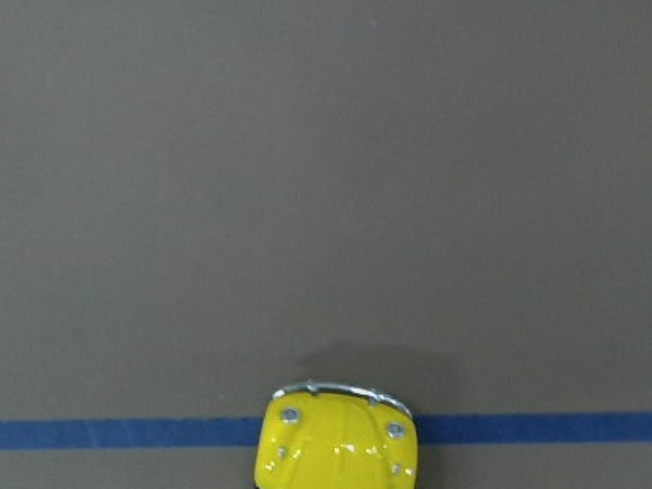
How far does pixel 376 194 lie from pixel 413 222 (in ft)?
0.047

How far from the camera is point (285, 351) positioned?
0.228 meters

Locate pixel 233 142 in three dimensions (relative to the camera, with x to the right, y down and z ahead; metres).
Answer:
(-0.028, -0.031, 0.217)

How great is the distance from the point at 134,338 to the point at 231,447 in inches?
1.84

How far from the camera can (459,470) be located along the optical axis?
0.233 m

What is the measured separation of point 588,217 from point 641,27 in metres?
0.056

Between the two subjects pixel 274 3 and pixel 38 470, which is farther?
pixel 38 470

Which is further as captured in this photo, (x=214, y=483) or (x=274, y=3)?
(x=214, y=483)

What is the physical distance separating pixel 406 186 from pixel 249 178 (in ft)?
0.155

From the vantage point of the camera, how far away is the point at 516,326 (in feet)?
0.743

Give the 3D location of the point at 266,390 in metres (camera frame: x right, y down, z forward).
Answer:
(-0.019, 0.046, 0.230)

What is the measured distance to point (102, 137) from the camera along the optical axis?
0.216m

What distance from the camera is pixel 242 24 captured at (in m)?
0.211

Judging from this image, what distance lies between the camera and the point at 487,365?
0.228 meters

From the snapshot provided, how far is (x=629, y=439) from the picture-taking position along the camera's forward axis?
0.232m

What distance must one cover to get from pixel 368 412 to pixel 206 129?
9.5cm

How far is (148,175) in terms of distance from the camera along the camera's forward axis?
8.59 inches

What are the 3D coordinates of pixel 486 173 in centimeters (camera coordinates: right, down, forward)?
(4.7, -2.1, 22.0)

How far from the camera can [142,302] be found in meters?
0.225

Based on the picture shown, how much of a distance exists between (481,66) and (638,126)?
0.162 ft
